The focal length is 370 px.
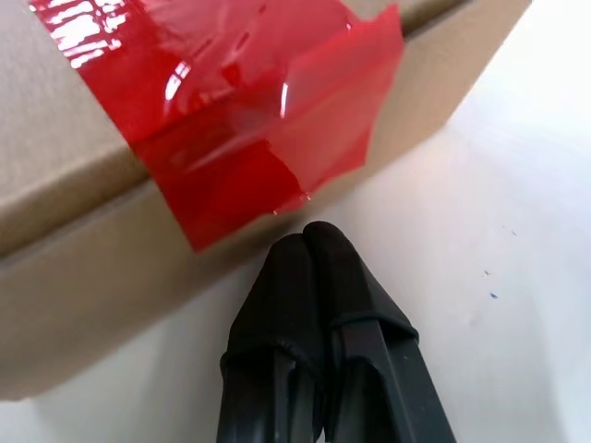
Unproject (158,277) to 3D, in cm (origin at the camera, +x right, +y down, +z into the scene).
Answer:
(-2.4, 1.1, 6.8)

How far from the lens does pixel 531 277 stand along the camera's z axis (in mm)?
92

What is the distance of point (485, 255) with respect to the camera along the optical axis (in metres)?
0.095

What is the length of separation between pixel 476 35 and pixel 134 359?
0.334 ft

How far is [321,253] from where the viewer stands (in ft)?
0.232

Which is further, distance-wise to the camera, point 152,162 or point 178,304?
point 178,304

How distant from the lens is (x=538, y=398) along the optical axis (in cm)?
7.8

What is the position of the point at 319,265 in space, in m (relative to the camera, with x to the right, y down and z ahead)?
(0.006, 0.009, 0.069)

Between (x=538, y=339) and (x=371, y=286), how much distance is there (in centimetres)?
5.1

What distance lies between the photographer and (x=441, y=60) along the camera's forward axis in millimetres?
70

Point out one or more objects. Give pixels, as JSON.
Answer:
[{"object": "red tape", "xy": [248, 121]}]

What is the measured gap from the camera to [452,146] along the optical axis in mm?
112

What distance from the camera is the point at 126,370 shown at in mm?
83

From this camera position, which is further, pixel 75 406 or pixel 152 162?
pixel 75 406

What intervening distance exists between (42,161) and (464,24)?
74 millimetres

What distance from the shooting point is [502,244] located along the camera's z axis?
0.318 feet

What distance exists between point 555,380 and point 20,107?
11.6cm

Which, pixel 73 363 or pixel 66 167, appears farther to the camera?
pixel 73 363
